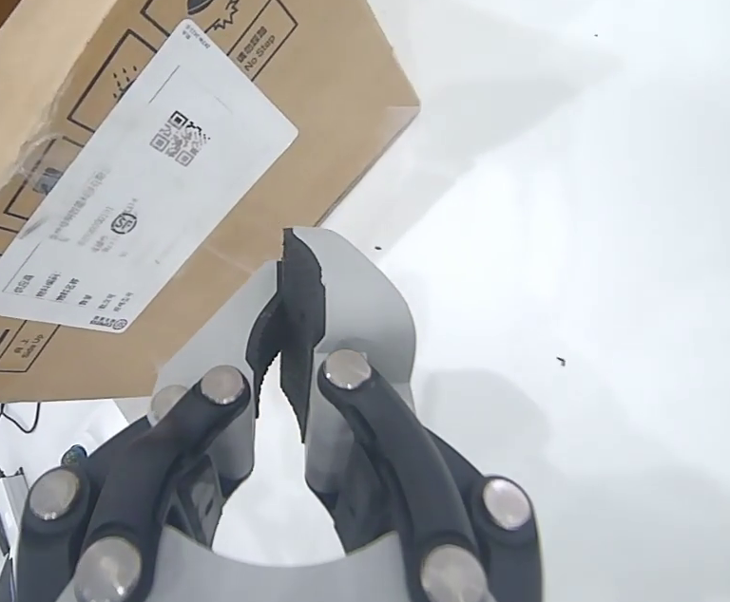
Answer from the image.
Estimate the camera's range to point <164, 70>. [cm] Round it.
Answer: approximately 13 cm
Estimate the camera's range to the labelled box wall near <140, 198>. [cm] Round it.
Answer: approximately 16 cm
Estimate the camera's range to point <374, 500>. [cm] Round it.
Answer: approximately 8 cm
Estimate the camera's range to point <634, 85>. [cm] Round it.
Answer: approximately 20 cm
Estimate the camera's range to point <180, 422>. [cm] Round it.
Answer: approximately 8 cm
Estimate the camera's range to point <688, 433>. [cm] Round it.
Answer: approximately 18 cm
